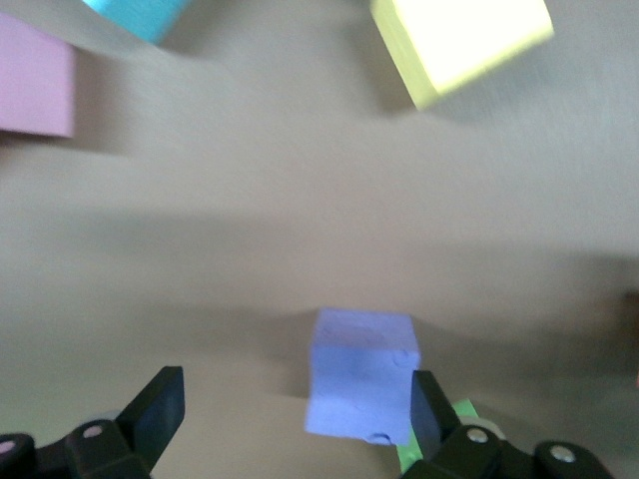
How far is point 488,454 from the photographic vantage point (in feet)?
0.316

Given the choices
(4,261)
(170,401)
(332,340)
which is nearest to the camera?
(170,401)

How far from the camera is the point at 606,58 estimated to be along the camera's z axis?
0.225 m

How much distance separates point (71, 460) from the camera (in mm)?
94

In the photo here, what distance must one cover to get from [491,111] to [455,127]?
0.023 metres

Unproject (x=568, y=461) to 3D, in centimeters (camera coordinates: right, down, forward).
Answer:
(5.9, 5.2, 9.2)

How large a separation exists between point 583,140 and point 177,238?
27.1 centimetres

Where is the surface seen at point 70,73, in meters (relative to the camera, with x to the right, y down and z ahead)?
(-0.167, -0.113, 0.254)

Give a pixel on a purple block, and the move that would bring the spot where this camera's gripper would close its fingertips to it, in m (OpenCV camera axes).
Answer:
(361, 373), offset (0.032, 0.009, 0.047)

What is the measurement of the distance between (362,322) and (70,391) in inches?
9.53

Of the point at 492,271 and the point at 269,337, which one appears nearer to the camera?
the point at 492,271

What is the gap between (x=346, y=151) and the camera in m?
0.249

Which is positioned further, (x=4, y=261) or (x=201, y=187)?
(x=4, y=261)

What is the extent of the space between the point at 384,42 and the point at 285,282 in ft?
0.548

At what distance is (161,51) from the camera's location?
246 millimetres

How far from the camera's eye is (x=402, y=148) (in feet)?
0.805

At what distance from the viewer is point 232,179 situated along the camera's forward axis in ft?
0.849

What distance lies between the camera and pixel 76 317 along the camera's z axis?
290mm
